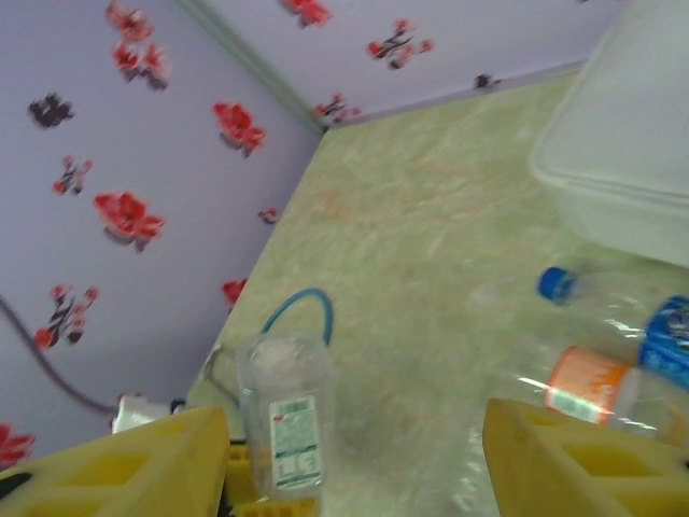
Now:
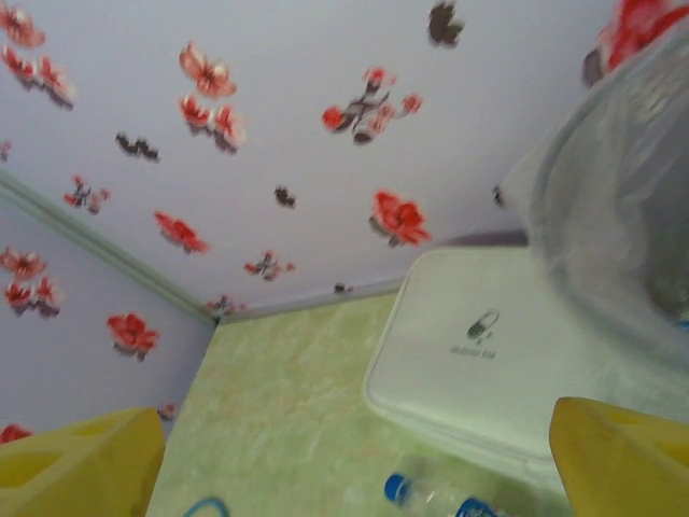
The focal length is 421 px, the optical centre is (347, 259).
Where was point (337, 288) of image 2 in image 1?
[480, 80]
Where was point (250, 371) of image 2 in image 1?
[362, 172]
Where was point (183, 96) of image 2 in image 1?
out of view
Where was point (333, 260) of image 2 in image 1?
[486, 31]
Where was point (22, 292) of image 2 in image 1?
[129, 56]
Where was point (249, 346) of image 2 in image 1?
[362, 149]
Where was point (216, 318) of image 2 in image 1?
[325, 126]
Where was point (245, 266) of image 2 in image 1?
[369, 46]
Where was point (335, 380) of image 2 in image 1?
[469, 178]
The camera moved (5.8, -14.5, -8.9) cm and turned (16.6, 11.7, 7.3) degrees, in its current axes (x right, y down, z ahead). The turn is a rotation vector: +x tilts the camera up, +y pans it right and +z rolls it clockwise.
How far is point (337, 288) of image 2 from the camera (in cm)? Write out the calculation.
Match in image 1: (480, 80)
Lens distortion: small
Corrected for the turn = (480, 80) rotated by (-16.6, -11.7, -7.3) degrees = (370, 207)
Shift in y = 207 - 288 = -81 px
Pixels from centre = 207 - 259 = -52 px
Depth = (focal length * move down - pixels from centre * move ahead) / shift = (421 * (-14.5) - (-52) * (-8.9)) / (-81) = (-6104.5 - 462.8) / (-81) = -6567.3 / (-81) = 81.1 cm
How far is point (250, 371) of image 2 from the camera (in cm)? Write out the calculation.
Match in image 1: (362, 172)
Lens distortion: small
Corrected for the turn = (362, 172) rotated by (-16.6, -11.7, -7.3) degrees = (272, 299)
Shift in y = 299 - 371 = -72 px
Pixels from centre = 299 - 259 = 40 px
Depth = (focal length * move down - pixels from centre * move ahead) / shift = (421 * (-14.5) - 40 * (-8.9)) / (-72) = (-6104.5 - (-356)) / (-72) = -5748.5 / (-72) = 79.8 cm
